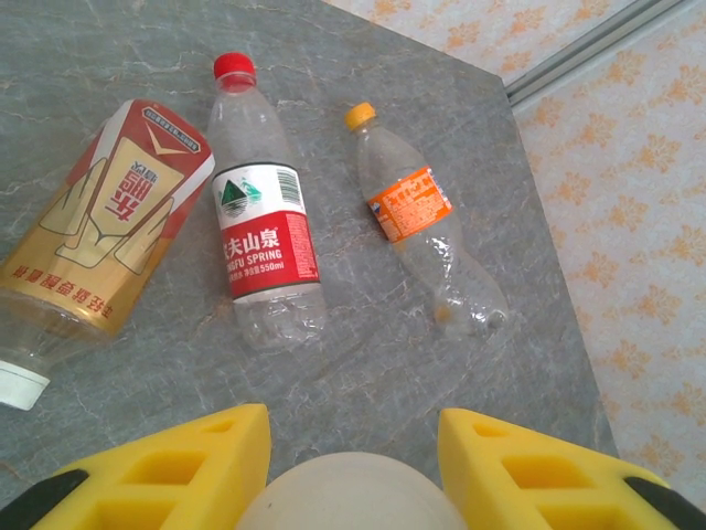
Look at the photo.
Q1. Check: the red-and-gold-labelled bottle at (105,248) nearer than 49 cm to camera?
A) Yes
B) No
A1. A)

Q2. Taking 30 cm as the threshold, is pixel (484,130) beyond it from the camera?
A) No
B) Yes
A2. B)

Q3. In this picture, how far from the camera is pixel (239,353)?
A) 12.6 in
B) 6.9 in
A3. A)

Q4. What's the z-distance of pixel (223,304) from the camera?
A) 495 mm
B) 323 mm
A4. B)

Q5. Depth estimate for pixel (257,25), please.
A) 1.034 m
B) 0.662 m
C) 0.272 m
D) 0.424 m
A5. D)

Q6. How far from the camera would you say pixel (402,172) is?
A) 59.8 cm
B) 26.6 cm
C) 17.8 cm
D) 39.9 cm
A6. D)

